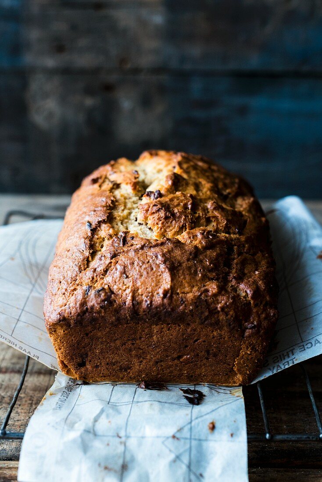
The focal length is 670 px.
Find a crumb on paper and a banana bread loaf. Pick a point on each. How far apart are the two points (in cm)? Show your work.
Crumb on paper: at (152, 385), depth ≈ 36.3 cm
Banana bread loaf: at (162, 276), depth ≈ 35.1 cm
Gap across the image ≈ 6.1 cm
Depth gap = 36.3 - 35.1 = 1.2 cm
Distance = sqrt(gap across the image^2 + depth gap^2) = sqrt(6.1^2 + 1.2^2) = 6.2 cm
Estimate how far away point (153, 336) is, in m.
0.354
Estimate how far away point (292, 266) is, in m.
0.449
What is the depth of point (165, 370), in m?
0.363
